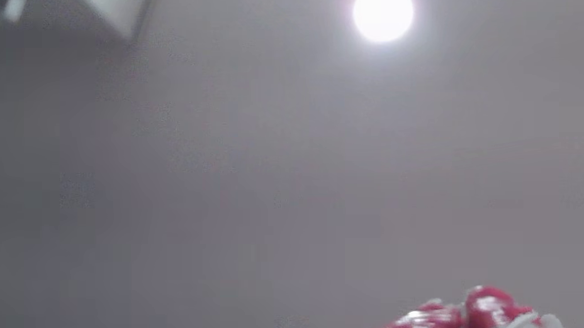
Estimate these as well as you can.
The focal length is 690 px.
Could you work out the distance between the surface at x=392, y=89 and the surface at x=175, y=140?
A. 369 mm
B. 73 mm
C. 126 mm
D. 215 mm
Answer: D. 215 mm
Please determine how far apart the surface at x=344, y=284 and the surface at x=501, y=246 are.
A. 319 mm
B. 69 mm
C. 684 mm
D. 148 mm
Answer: D. 148 mm
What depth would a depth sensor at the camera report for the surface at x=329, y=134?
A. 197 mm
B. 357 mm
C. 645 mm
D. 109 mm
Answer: C. 645 mm
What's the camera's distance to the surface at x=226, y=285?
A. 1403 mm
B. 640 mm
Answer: B. 640 mm
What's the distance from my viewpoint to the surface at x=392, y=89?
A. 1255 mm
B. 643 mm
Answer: B. 643 mm
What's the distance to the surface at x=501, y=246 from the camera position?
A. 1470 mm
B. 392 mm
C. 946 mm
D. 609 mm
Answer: D. 609 mm
